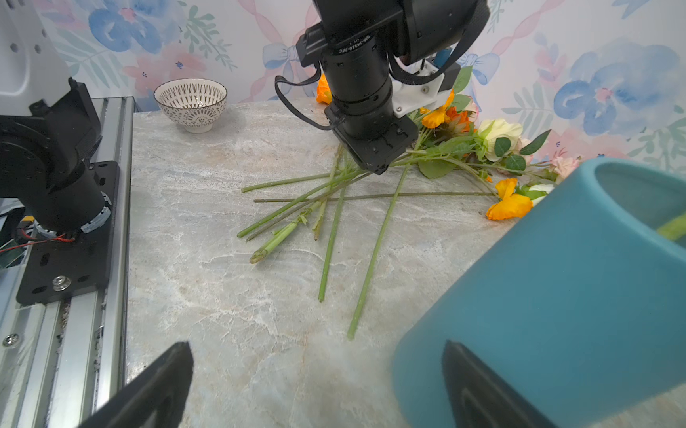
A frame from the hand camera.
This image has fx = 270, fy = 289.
Note to self: check how much farther the surface at x=410, y=48 is from the camera than the surface at x=507, y=400. Answer in meters. Just the number. 0.140
the surface at x=70, y=213 vs the surface at x=504, y=193, which is further away surface at x=504, y=193
Quick one: depth of the surface at x=94, y=56 (meters)? Just the number. 0.423
How far is the surface at x=152, y=343 from where the picture was taken (meters)? Just the number. 0.231
Checking: how far is the surface at x=328, y=133 from my camera right now (meters)? Just the number. 0.523
Straight-line distance, the surface at x=70, y=213 to the surface at x=328, y=133 (meters)? Just the number. 0.400
From the surface at x=94, y=56, how far is the surface at x=504, y=193 (meters)? Just the number. 0.724
